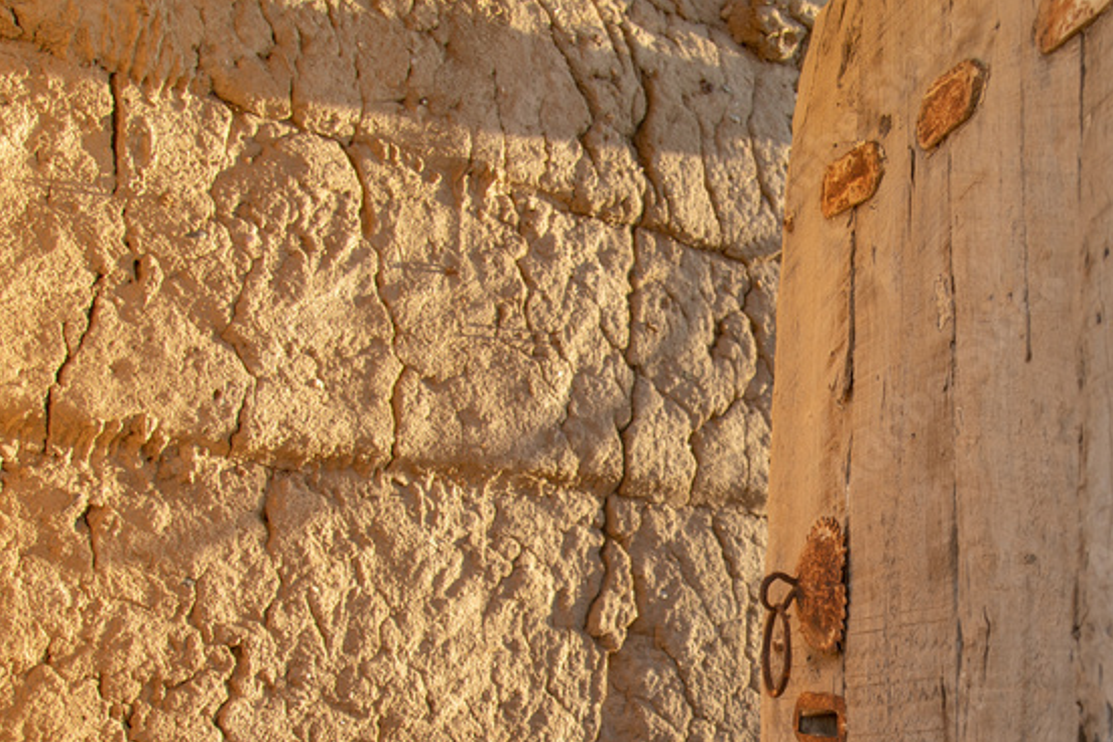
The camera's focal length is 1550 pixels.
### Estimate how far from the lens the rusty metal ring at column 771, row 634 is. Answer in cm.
about 107.0 cm

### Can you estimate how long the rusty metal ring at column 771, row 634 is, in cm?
about 8.5 cm

